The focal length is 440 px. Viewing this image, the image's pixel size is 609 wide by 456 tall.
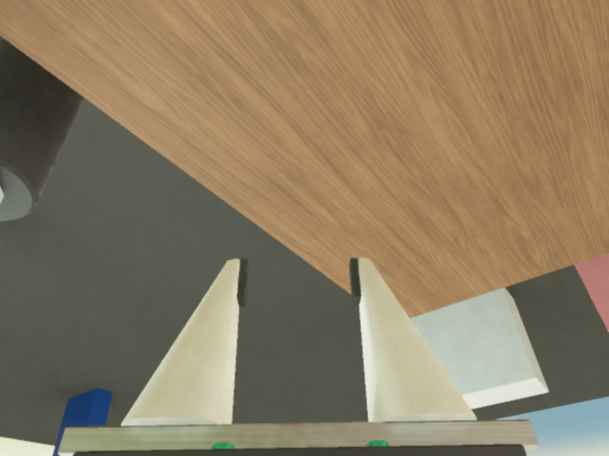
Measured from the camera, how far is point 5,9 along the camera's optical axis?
10.53 inches

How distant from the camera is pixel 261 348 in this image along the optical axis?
2.63 metres

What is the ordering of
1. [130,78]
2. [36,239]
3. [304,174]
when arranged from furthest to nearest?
1. [36,239]
2. [304,174]
3. [130,78]

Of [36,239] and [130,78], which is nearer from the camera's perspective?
[130,78]

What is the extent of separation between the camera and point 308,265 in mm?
1953

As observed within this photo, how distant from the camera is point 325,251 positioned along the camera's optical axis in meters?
0.48

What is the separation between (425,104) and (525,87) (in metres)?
0.07

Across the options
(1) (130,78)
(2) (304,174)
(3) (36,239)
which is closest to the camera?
(1) (130,78)

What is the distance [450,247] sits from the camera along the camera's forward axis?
489mm

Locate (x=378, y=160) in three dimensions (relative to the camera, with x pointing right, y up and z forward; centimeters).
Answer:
(6.3, 5.8, 38.0)

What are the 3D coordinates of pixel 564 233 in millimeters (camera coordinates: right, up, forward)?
(280, -6, 477)

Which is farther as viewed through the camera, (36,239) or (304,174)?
(36,239)

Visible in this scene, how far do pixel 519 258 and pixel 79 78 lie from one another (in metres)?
0.47

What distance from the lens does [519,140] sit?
14.50 inches

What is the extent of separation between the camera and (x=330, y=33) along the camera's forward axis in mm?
288

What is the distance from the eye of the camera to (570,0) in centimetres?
27.7

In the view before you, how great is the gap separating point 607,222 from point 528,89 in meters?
0.22

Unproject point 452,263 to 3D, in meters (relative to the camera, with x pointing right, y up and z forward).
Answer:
(0.172, -0.041, 0.514)

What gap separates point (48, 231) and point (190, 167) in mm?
1580

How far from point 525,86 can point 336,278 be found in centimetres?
29.1

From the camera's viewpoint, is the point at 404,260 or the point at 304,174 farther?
the point at 404,260

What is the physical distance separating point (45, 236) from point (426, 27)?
1.80m

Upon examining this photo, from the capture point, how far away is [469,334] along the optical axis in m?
2.09
